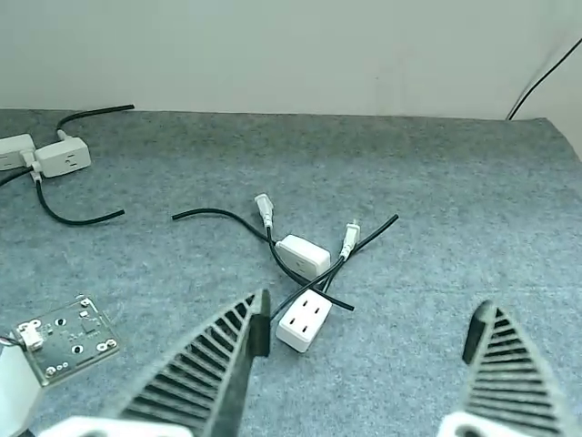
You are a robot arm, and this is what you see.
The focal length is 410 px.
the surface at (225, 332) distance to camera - 104 millimeters
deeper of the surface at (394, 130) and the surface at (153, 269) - the surface at (394, 130)
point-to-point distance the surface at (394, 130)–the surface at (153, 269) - 373 millimeters
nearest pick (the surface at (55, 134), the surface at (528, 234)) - the surface at (528, 234)
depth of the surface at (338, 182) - 503 millimeters
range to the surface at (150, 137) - 537 millimeters
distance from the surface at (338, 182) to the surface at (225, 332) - 411 millimeters
